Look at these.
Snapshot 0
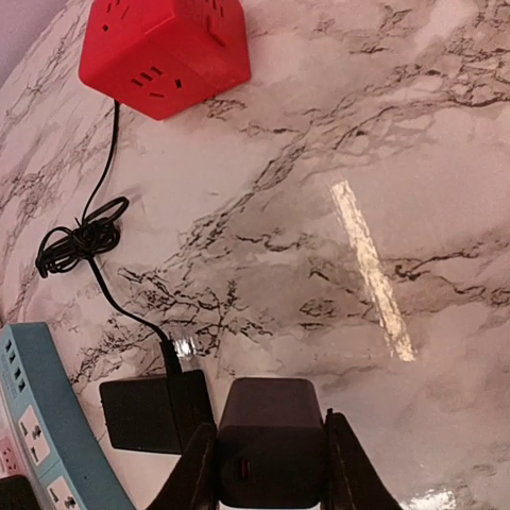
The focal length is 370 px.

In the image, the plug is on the left.
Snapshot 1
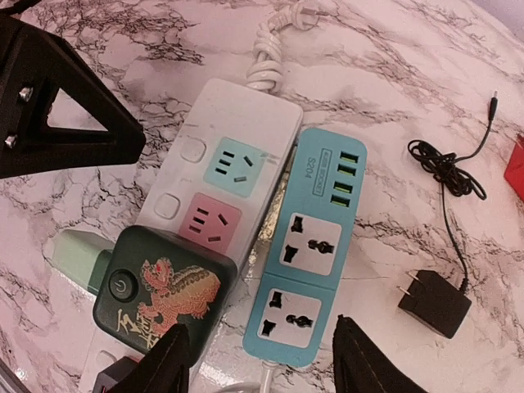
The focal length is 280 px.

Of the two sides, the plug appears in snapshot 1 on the right.
